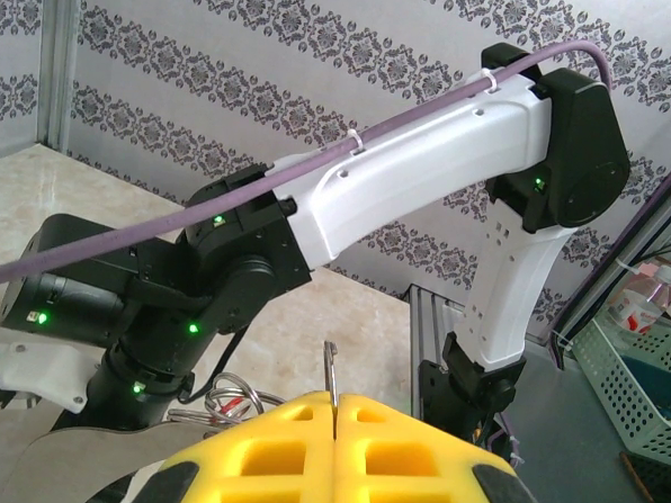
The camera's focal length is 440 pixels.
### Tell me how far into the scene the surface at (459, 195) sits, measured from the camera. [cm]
76.1

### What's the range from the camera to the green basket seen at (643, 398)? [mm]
662

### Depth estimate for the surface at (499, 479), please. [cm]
6.1

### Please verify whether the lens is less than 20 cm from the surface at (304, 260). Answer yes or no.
No

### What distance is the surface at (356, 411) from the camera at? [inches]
3.2

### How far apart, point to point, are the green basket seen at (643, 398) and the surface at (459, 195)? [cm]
41.7

